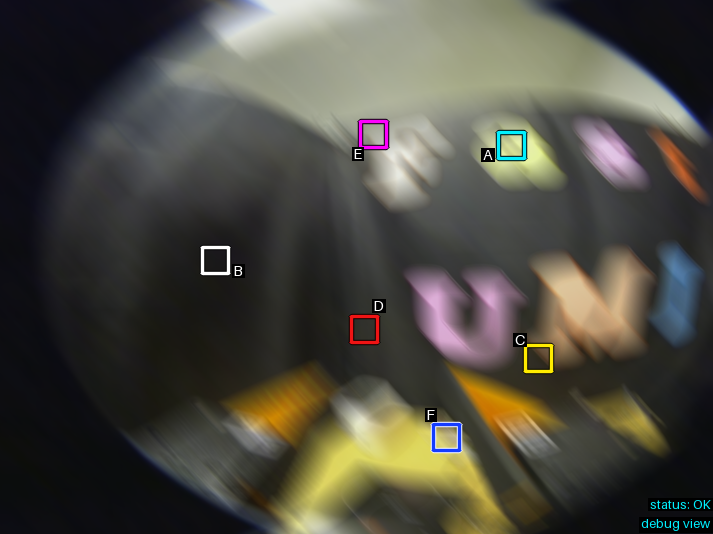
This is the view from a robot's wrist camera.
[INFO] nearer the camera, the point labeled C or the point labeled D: point labeled C
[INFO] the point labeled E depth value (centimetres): 85.1
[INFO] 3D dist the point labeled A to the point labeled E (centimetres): 55.7
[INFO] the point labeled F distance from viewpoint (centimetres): 52.6
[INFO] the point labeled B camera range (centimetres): 49.4
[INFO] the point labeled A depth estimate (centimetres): 51.5
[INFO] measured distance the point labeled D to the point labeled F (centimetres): 52.3
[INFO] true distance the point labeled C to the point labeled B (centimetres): 88.9
